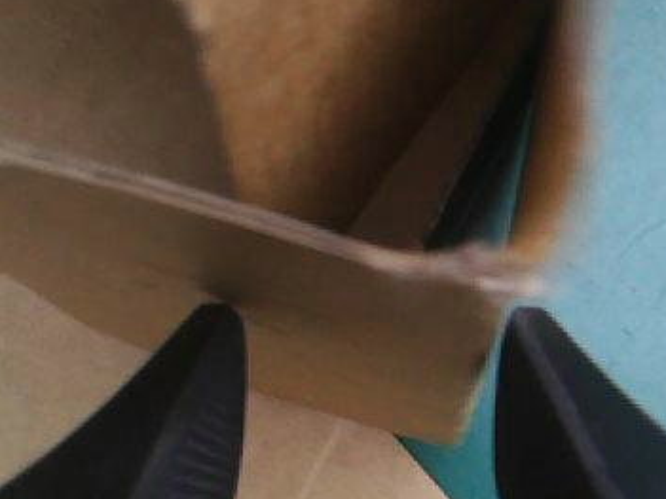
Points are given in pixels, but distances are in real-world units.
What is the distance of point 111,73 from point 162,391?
19.7 cm

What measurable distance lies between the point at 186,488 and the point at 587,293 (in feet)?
0.596

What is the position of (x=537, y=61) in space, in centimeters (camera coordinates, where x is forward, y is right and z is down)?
(26.5, 5.9, -5.4)

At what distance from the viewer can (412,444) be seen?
255 mm

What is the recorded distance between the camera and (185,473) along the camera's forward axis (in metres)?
0.092

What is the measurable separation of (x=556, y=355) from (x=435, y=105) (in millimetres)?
160

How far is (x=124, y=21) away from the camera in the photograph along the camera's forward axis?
27.7 centimetres

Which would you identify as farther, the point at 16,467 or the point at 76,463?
the point at 16,467

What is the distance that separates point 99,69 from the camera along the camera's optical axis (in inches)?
10.87

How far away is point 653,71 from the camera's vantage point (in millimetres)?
260

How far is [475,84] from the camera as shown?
0.264 m

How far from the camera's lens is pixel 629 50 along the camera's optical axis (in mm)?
262

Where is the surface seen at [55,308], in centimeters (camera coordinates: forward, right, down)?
(27.0, -7.7, 1.6)

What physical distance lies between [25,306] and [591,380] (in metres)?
0.204

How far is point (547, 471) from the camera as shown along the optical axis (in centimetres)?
9.9

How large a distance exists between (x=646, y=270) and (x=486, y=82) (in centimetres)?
6.7

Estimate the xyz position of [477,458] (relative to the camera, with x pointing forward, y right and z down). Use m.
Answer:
(0.253, 0.038, 0.054)

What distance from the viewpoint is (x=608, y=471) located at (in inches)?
3.32

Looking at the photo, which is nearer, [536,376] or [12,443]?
[536,376]

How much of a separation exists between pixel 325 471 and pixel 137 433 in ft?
0.566
